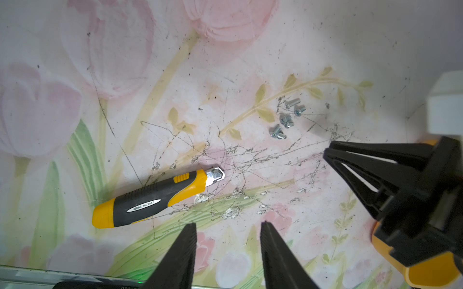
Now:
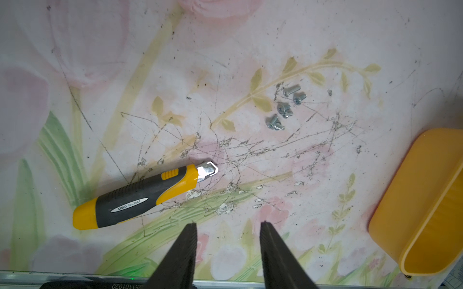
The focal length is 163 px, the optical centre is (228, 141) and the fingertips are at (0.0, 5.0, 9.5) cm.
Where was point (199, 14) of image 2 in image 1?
[211, 38]
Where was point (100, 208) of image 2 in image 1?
[117, 208]
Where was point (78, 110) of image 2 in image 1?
[104, 118]
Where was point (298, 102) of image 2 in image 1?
[298, 114]
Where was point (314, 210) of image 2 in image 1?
[317, 218]
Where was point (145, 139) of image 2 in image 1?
[160, 145]
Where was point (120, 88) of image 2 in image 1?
[142, 99]
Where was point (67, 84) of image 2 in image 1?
[97, 96]
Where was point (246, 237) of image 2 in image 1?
[251, 243]
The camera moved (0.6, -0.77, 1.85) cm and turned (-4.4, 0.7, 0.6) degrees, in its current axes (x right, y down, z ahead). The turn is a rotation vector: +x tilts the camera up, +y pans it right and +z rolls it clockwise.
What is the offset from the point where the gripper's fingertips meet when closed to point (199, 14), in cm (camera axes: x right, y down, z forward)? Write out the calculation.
In image 1: (211, 38)
Lens distortion: small
Corrected for the turn = (211, 38) rotated by (4.4, -0.7, -0.6) degrees = (207, 20)
Shift in x = 207 - 199 = 8 px, too small to triangulate
Depth ≈ 16.1 cm
Right of the camera ≈ -2.9 cm
Down from the camera ≈ -11.7 cm
From the fingertips = (right, down, depth) - fingertips = (-2.9, -11.7, 16.1) - (0.0, 5.0, 9.5) = (-2.9, -16.7, 6.6) cm
Would closing now pinch that exact spot? no
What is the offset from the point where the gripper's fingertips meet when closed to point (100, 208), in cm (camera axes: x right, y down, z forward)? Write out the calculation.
In image 1: (117, 208)
Lens distortion: small
Corrected for the turn = (117, 208) rotated by (4.4, -0.7, -0.6) degrees = (118, 195)
Shift in x = 118 - 100 = 18 px
Pixels from centre = 118 - 228 = -110 px
Depth = (focal length · move right - pixels from centre · move ahead) / shift = (163 · 0.6 - (-110) · 1.85) / 18 = (97.8 - (-203.5)) / 18 = 301.3 / 18 = 16.7 cm
Right of the camera ≈ -13.2 cm
Down from the camera ≈ 6.5 cm
From the fingertips = (right, down, depth) - fingertips = (-13.2, 6.5, 16.7) - (0.0, 5.0, 9.5) = (-13.2, 1.5, 7.2) cm
Would closing now pinch that exact spot? no
